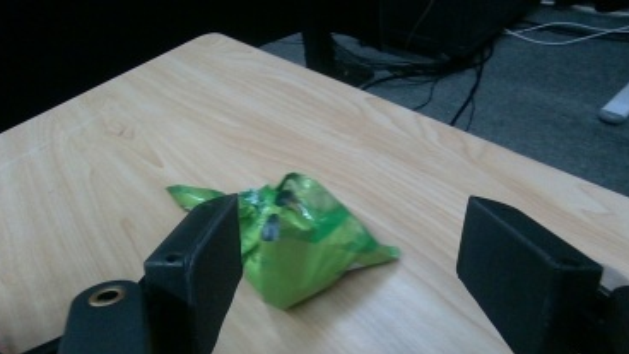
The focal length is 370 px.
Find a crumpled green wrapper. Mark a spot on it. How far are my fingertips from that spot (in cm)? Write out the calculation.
Where the fingertips would meet: pixel (343, 226), depth ≈ 11.2 cm
Crumpled green wrapper: pixel (293, 236), depth ≈ 18.5 cm
Forward = object depth - fingertip depth = 18.5 - 11.2 = 7.3 cm
Right of the fingertips ≈ -1.9 cm
Down from the fingertips ≈ 0.9 cm
Straight-line distance = √(forward² + right² + down²) = √(7.3² + (-1.9)² + 0.9²) = 7.6 cm
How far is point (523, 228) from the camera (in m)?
0.081
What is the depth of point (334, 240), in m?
0.203
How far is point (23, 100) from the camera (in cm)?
91.7
